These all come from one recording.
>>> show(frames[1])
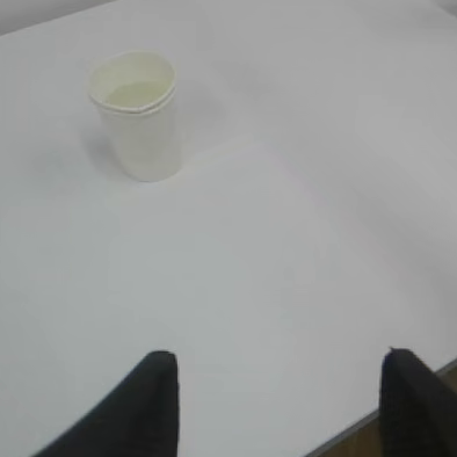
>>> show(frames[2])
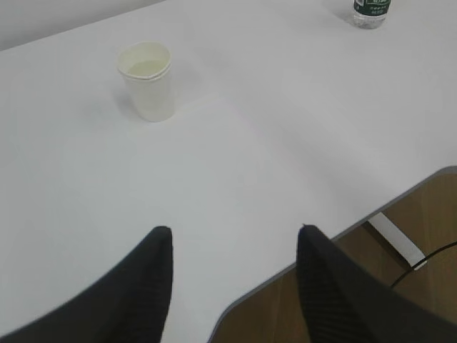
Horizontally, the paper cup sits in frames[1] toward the left.
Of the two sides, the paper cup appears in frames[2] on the left.
